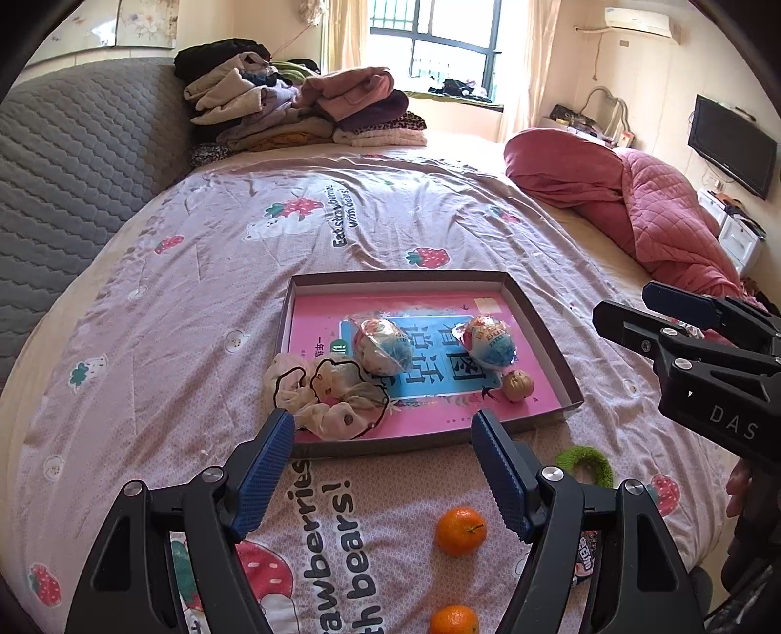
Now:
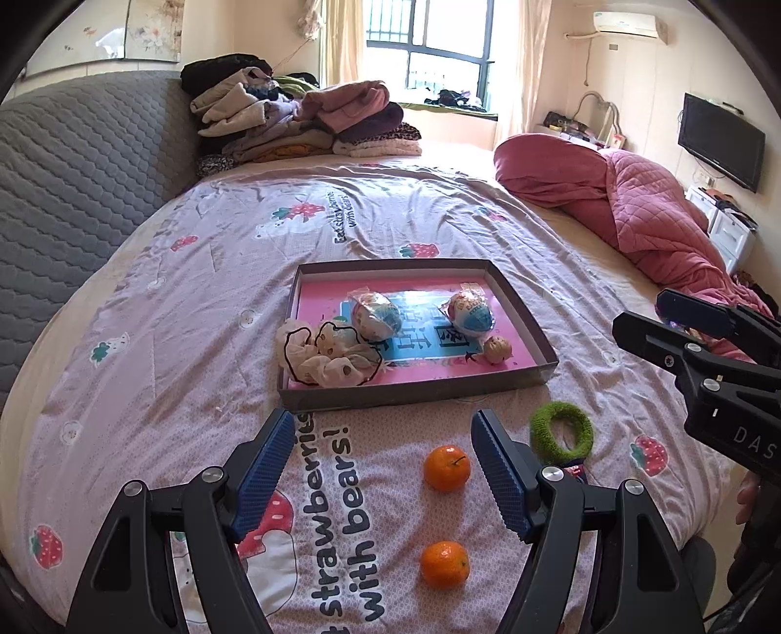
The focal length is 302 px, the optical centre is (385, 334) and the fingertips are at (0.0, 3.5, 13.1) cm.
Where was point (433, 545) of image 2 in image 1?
[443, 610]
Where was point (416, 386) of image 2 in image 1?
[427, 437]
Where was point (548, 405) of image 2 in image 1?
[570, 450]
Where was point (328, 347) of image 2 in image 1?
[326, 387]
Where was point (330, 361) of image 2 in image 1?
[329, 409]
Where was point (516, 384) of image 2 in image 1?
[536, 424]
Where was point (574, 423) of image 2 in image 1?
[594, 468]
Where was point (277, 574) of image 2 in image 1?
out of view
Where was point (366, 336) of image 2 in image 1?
[370, 370]
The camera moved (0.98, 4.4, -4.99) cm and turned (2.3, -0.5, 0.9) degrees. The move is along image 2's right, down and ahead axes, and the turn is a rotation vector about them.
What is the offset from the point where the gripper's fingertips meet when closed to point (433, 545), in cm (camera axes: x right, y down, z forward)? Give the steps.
Match in image 1: (443, 610)
Lens distortion: too large to triangulate
Estimated depth ≈ 18.3 cm
Right of the camera ≈ 3.6 cm
Down from the camera ≈ 15.8 cm
Offset = (right, down, depth) − fingertips = (3.6, 15.8, 18.3) − (0.0, 3.5, 13.1) = (3.6, 12.3, 5.2) cm
Is that point where the fingertips would close? no
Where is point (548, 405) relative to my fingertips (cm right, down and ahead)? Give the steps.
Match in image 1: (570, 450)
Lens distortion: too large to triangulate
Estimated depth ≈ 27.4 cm
Right of the camera ≈ 16.9 cm
Down from the camera ≈ 7.3 cm
Offset = (right, down, depth) − fingertips = (16.9, 7.3, 27.4) − (0.0, 3.5, 13.1) = (16.9, 3.8, 14.3) cm
Is that point where the fingertips would close? no
